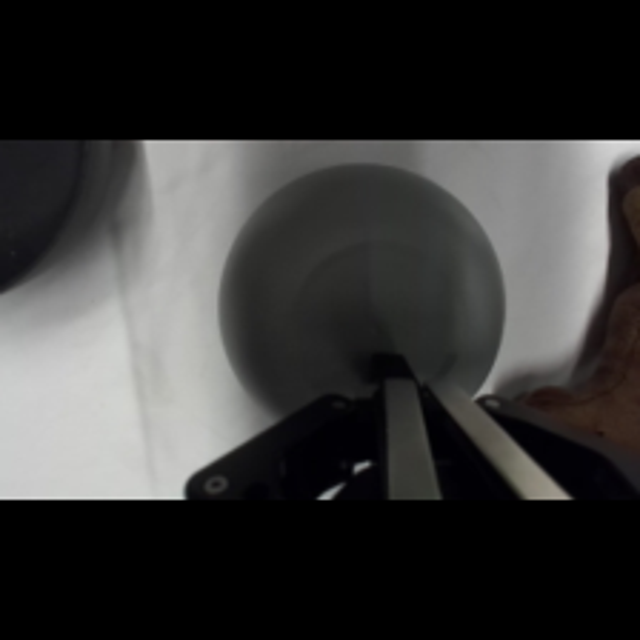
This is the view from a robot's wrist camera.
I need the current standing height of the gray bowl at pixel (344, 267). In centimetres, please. About 6.9cm
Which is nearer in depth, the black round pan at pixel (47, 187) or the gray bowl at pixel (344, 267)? The gray bowl
